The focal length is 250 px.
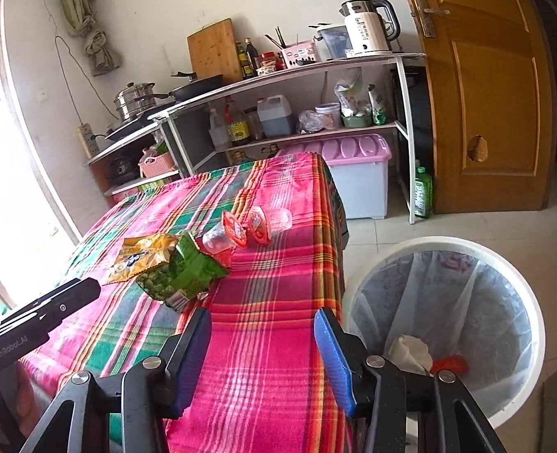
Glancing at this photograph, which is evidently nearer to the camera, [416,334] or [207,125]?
[416,334]

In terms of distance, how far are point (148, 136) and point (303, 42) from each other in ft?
3.100

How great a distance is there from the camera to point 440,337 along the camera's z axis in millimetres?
305

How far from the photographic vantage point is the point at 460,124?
0.785m

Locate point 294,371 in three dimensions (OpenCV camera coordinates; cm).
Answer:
(1.3, 9.9, 15.3)

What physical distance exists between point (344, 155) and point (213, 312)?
0.941 m

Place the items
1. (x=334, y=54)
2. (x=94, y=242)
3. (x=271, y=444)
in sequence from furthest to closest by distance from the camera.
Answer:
(x=334, y=54)
(x=94, y=242)
(x=271, y=444)

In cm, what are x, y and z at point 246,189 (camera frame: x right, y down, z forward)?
(-5.7, -6.6, 44.1)

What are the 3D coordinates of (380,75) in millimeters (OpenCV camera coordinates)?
(527, -782, 1052)

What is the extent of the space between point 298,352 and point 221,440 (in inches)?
3.32

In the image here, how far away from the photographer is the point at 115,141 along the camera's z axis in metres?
1.153

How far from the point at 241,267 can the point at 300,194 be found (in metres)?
0.156

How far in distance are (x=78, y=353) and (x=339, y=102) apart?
1417 millimetres

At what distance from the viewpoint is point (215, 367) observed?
167 mm

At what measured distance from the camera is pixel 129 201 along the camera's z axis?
0.618 metres

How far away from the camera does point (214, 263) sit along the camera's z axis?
9.66 inches

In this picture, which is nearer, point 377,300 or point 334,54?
point 377,300

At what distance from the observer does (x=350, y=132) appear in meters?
1.198

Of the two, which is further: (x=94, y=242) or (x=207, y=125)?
(x=207, y=125)

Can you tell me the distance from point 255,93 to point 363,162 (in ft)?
2.320

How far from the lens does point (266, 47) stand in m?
1.107

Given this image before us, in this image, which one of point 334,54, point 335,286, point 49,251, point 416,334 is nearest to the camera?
point 335,286

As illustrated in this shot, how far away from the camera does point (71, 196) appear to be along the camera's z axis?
112.4 centimetres
